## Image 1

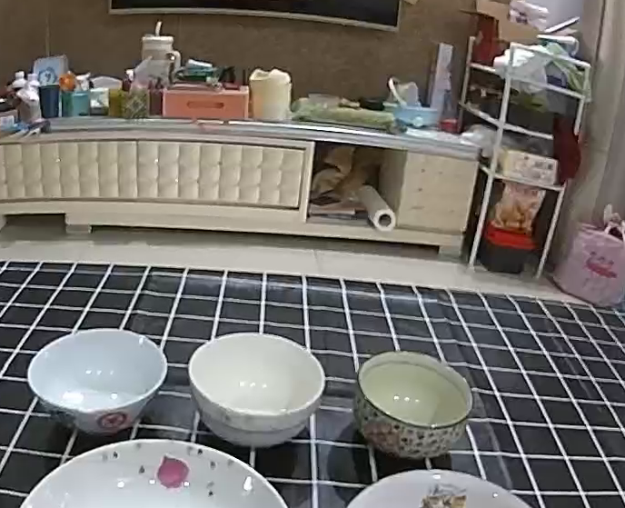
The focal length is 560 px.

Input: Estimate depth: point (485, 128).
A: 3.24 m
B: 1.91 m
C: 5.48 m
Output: B
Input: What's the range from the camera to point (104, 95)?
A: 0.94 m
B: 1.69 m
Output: B
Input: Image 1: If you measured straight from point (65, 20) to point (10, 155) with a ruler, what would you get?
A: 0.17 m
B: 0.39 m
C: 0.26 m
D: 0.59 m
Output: D
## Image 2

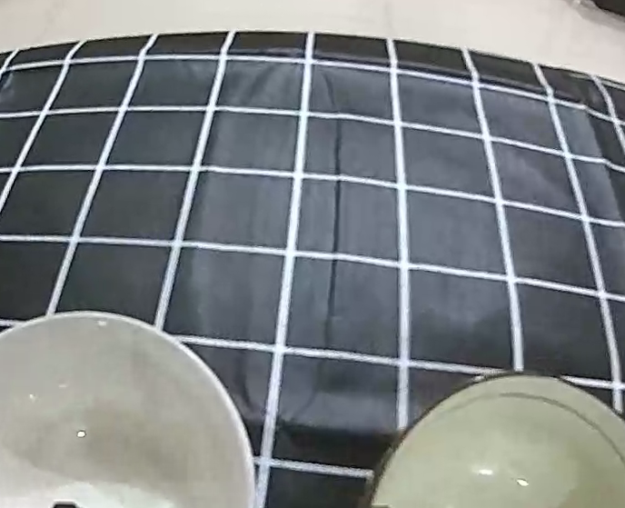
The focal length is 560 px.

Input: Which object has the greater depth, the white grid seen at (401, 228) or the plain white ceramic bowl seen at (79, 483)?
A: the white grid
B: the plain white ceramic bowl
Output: A
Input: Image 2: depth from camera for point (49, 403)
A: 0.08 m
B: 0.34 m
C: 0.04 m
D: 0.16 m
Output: D
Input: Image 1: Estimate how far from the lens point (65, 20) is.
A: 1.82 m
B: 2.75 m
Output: A
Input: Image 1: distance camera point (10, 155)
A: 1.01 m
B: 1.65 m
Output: B
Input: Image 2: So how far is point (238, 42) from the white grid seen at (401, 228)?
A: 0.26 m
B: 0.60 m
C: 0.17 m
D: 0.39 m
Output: C
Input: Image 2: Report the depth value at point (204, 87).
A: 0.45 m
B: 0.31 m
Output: B
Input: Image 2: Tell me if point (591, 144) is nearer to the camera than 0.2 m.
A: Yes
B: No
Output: B
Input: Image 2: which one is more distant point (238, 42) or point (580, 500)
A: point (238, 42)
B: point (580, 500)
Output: A
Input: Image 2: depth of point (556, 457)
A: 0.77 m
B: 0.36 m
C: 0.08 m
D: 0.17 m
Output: D
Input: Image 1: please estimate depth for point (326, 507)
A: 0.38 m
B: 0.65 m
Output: A
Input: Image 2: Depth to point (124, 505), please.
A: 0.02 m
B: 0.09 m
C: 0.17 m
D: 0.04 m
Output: C
